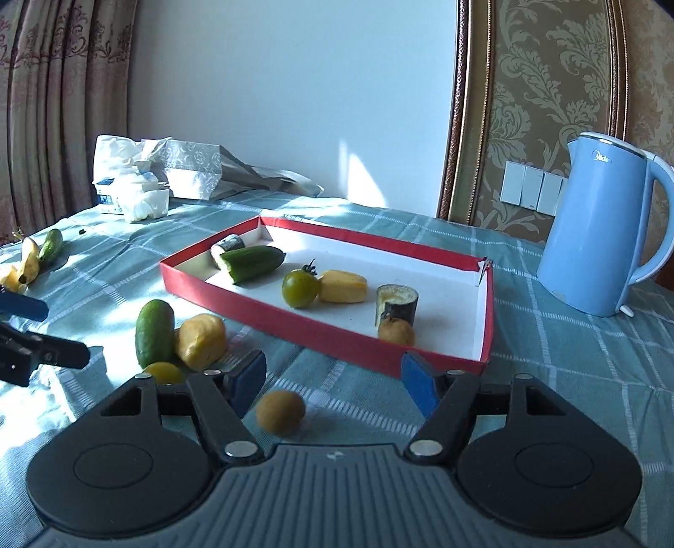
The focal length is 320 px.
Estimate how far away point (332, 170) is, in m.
0.811
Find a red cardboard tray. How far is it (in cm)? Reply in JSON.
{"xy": [455, 309], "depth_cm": 30.5}
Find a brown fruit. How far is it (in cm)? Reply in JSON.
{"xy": [279, 412], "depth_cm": 16.8}
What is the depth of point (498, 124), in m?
0.529
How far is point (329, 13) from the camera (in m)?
0.605
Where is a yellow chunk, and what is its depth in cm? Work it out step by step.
Pixel: (340, 286)
Edges: (320, 285), (367, 288)
Span in the image = √((367 - 320)² + (288 - 285)²) = 47 px
Actual span ≈ 4.4 cm
Depth = focal length × actual span / span in the image = 320 × 4.4 / 47 = 30.0 cm
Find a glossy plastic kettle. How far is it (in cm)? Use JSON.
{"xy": [588, 267], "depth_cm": 30.8}
